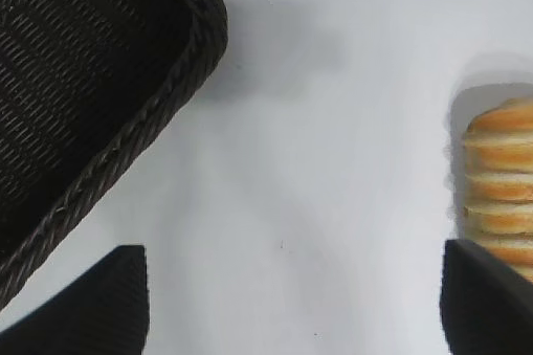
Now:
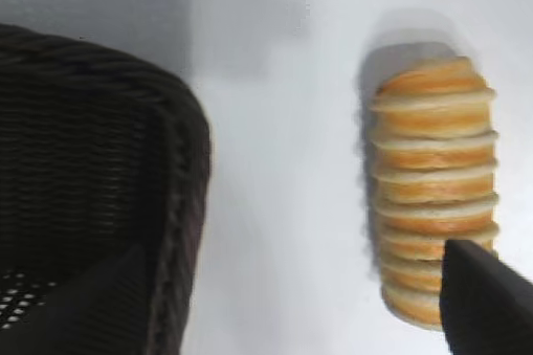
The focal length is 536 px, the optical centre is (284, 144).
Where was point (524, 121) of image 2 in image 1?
out of view
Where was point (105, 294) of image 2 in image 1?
on the gripper
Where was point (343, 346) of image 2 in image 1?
out of view
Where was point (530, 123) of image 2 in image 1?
out of view
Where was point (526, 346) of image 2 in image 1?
on the gripper
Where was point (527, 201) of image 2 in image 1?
out of view
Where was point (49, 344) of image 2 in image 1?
on the gripper
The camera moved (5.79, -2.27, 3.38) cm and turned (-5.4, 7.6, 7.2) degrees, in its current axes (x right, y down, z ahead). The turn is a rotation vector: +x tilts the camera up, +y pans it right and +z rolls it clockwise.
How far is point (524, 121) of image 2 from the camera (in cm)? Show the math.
Same point in image 1: out of view, so can't triangulate
Estimated depth ≈ 29.0 cm
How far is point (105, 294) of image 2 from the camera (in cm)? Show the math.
Same point in image 1: it moves with the camera, so can't triangulate
Estimated depth ≈ 9.7 cm
